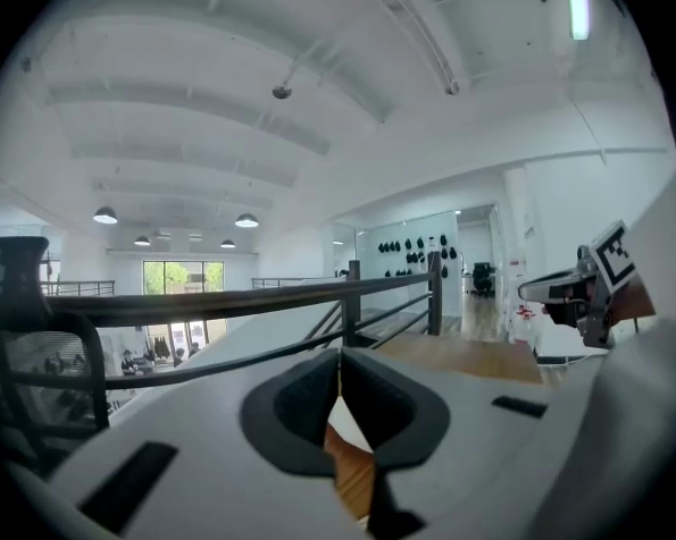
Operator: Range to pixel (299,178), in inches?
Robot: Roughly 161.8 inches
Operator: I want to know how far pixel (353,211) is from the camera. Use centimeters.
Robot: Roughly 299.7 centimeters
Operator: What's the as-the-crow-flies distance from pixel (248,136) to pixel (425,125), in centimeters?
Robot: Roughly 306.3 centimeters
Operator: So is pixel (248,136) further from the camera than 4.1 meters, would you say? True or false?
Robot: False
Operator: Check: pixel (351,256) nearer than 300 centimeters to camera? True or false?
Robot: False
